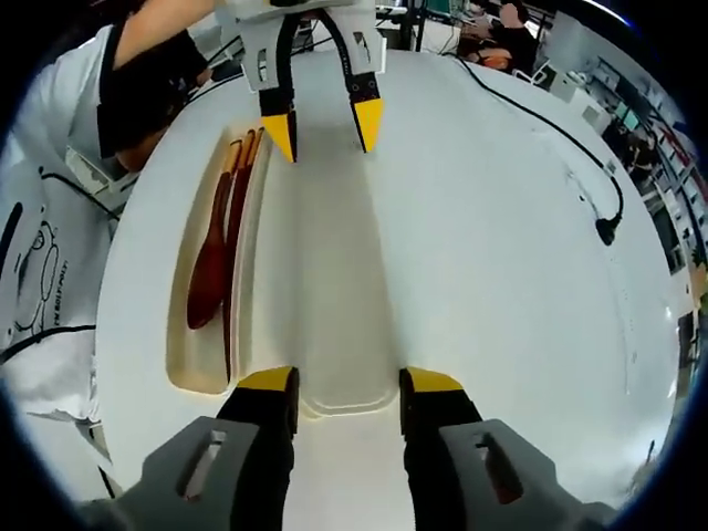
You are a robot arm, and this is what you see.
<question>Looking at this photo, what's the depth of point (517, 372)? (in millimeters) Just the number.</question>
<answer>116</answer>
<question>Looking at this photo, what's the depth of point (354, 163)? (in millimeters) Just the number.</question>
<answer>188</answer>
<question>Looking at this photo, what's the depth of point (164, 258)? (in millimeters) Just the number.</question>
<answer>154</answer>
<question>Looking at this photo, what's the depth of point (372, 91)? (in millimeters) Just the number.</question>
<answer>137</answer>
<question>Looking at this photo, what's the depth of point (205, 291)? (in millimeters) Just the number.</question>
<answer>132</answer>
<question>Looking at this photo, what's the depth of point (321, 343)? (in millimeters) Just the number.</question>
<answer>130</answer>
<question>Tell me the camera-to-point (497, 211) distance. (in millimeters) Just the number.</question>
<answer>168</answer>
